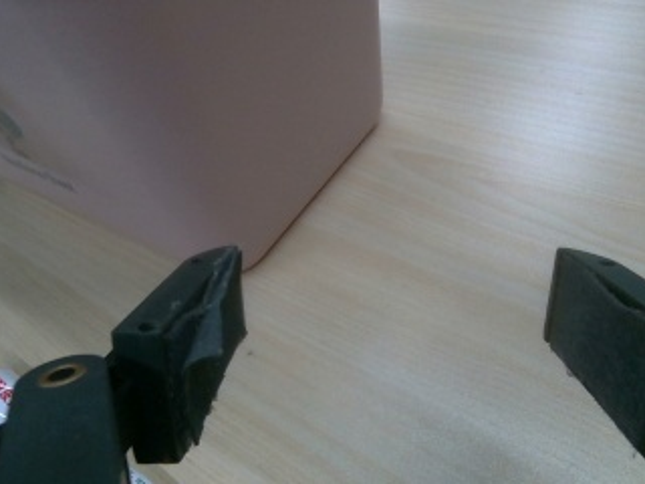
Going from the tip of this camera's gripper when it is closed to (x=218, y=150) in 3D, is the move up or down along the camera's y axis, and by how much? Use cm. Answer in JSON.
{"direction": "up", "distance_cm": 3.8}

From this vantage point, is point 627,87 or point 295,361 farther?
point 627,87

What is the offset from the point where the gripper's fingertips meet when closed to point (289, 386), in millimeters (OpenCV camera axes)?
(-29, 45, 48)

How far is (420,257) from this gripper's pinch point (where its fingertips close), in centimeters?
8.0

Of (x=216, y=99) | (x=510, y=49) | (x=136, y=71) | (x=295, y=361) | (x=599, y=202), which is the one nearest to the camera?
(x=136, y=71)

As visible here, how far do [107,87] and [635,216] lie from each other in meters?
0.207

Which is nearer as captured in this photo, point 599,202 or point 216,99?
point 216,99

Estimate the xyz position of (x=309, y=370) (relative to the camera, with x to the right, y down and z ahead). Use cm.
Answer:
(-0.5, 4.7, 16.2)

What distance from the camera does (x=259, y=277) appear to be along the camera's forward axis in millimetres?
194

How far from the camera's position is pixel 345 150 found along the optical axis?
0.231 metres

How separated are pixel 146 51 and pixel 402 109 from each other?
0.172 metres

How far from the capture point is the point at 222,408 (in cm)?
15.8

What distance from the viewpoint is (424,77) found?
0.919 feet

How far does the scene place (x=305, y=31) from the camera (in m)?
0.167

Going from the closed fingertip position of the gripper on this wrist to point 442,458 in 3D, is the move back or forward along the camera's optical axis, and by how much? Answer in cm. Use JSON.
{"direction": "forward", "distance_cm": 2.3}

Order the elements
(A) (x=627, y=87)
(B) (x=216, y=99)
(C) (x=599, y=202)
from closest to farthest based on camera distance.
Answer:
(B) (x=216, y=99)
(C) (x=599, y=202)
(A) (x=627, y=87)

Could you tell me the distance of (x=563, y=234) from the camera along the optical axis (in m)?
0.182

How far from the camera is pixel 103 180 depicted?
17.6 centimetres

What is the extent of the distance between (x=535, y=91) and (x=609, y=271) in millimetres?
210

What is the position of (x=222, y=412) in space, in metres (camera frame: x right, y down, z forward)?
(-0.035, 0.060, 0.157)

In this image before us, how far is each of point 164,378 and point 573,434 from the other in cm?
12.9

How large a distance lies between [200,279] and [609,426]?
13.4cm

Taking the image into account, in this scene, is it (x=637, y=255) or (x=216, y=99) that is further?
(x=637, y=255)

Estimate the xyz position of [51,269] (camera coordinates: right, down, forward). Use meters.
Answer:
(-0.130, 0.013, 0.219)

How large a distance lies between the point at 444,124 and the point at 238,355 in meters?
0.167

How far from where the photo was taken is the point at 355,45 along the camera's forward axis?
202 millimetres

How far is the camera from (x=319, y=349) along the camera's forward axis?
16.7 centimetres
